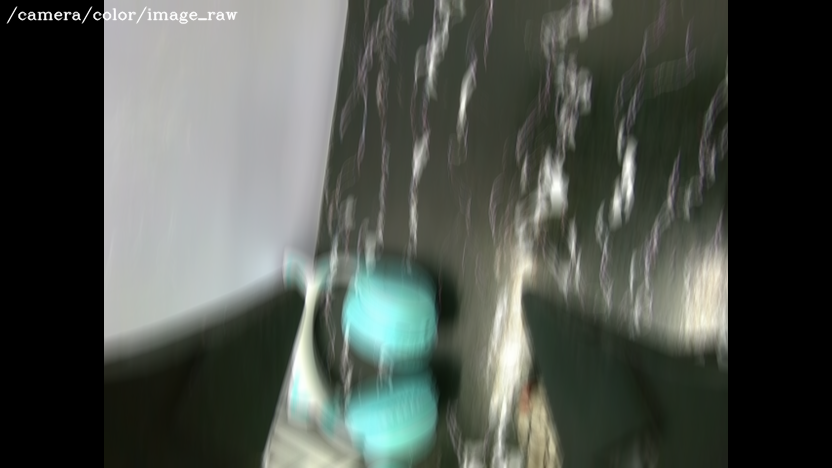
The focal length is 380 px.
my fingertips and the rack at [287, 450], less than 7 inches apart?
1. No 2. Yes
1
